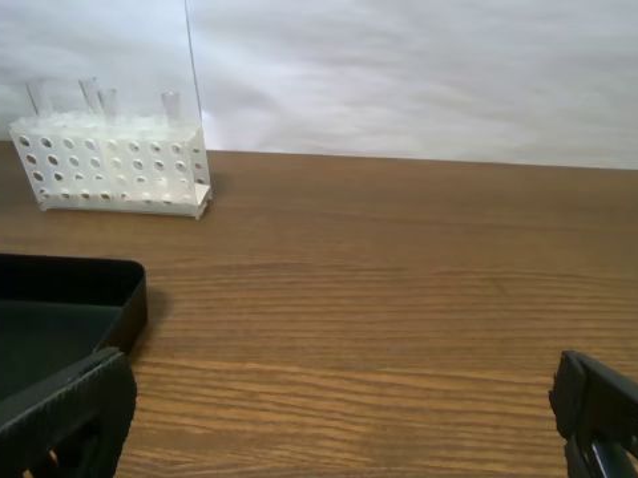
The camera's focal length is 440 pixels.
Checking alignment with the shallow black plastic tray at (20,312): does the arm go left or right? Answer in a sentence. Measured against the claw, the shallow black plastic tray at (20,312) lies left.
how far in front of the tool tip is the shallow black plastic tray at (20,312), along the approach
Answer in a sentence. For the fingertips to be even with the shallow black plastic tray at (20,312), the arm must advance 19.7 centimetres.
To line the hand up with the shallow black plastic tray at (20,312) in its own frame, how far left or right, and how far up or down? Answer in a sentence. The sideways and vertical offset from the gripper's axis to the shallow black plastic tray at (20,312) is 25.8 centimetres left and 13.7 centimetres down.
